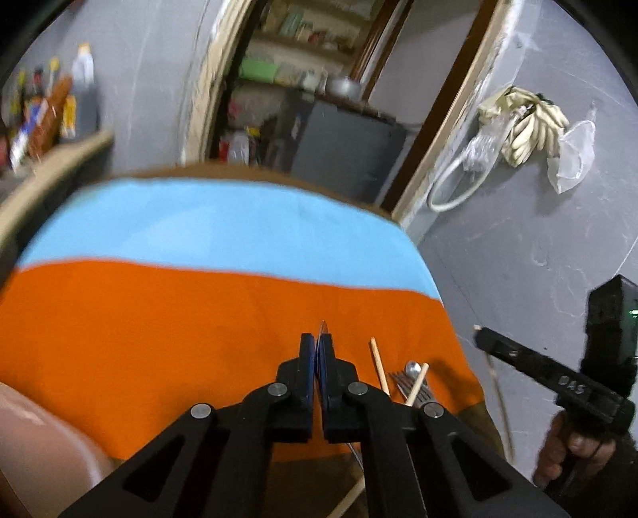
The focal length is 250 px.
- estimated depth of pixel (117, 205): 19.8 cm
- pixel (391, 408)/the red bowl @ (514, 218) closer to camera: not found
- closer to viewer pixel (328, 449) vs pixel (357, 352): pixel (328, 449)
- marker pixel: no marker visible
